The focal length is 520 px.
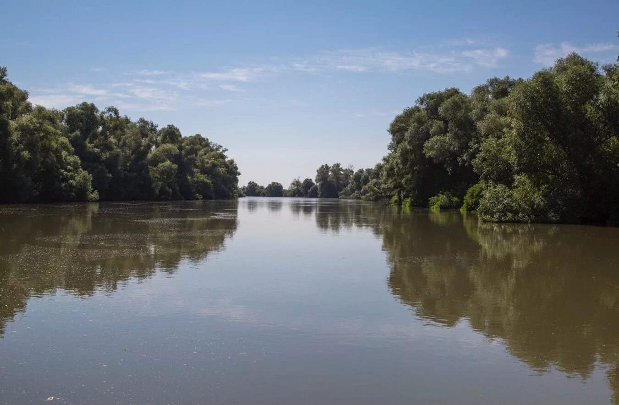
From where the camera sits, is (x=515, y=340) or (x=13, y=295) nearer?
(x=515, y=340)

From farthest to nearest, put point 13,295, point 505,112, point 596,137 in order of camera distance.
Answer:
point 505,112, point 596,137, point 13,295

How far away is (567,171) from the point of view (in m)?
33.4

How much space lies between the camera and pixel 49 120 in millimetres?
60688

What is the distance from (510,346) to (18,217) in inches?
1268

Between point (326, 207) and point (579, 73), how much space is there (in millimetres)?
40489

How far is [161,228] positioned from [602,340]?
22.8 metres

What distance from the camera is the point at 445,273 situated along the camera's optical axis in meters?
14.1

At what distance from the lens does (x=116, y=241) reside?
20.4 meters

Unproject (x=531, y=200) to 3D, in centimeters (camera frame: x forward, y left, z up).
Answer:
(3469, -1491, 11)

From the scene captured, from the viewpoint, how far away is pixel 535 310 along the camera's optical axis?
32.7 feet

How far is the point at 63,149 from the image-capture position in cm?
6438

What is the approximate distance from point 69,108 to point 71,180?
1650 cm

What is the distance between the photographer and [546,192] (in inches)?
1359

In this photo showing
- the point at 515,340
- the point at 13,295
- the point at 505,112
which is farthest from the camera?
the point at 505,112

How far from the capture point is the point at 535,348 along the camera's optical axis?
761cm

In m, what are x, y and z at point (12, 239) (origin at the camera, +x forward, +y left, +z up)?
(19.80, 11.39, -1.41)

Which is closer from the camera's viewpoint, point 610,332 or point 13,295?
point 610,332

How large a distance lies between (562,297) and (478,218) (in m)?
29.7

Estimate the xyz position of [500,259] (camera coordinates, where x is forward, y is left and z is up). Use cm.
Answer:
(1706, -632, -187)

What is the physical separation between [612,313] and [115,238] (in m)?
18.3

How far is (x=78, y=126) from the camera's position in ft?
238
